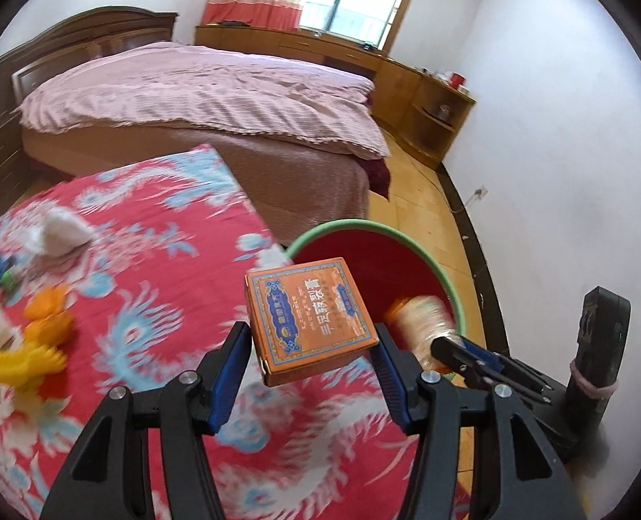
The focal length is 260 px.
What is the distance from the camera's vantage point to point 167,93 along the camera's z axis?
62.5 cm

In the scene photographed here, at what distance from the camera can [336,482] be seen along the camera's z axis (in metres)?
0.128

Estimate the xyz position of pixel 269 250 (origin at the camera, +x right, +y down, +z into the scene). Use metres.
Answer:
(-0.050, -0.009, 0.249)

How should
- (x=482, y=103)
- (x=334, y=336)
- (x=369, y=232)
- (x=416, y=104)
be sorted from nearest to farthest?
(x=334, y=336) < (x=369, y=232) < (x=482, y=103) < (x=416, y=104)

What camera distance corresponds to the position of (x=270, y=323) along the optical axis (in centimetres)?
10.1

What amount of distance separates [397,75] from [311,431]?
2.924m

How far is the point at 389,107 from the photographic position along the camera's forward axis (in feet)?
7.617

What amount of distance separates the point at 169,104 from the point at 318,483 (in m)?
0.936

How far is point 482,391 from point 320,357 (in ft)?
0.213

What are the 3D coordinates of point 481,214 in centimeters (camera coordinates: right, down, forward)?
(100.2, -28.2, 136.0)

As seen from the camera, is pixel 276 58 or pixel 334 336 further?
pixel 276 58

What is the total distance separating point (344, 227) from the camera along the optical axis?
34.4cm

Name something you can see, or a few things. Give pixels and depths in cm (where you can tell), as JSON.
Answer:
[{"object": "white tissue wad", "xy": [60, 232]}, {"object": "red floral cloth", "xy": [148, 286], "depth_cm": 18.5}, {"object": "pink bed", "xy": [198, 94], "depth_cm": 63.4}, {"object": "orange box", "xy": [308, 314], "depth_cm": 10.6}]

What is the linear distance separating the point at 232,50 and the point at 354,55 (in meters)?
1.413

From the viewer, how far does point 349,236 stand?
13.96 inches

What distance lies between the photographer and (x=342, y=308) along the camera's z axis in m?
0.110

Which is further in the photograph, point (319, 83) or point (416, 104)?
point (416, 104)

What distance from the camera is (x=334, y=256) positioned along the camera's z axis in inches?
14.25
